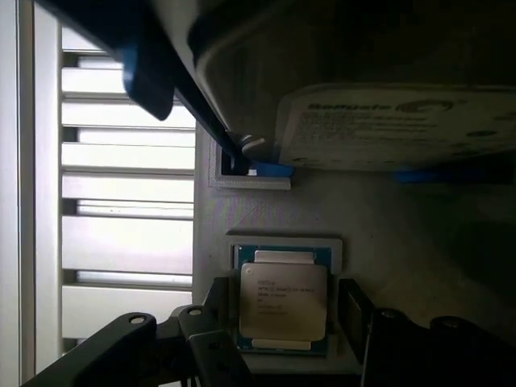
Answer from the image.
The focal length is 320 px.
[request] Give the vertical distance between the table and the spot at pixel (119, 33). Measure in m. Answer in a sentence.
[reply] Its height is 0.135 metres.
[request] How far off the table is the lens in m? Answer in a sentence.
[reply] It's 0.166 metres up.
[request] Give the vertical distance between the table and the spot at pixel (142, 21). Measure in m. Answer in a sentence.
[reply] Its height is 0.134 metres.
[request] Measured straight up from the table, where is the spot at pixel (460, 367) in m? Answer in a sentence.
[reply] It's 0.081 metres up.
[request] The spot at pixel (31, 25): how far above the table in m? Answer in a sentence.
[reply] It's 0.000 metres up.
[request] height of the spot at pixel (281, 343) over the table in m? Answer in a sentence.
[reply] Its height is 0.017 metres.
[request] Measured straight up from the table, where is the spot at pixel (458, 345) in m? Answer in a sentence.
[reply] It's 0.077 metres up.
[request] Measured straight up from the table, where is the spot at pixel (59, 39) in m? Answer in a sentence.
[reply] Its height is 0.000 metres.
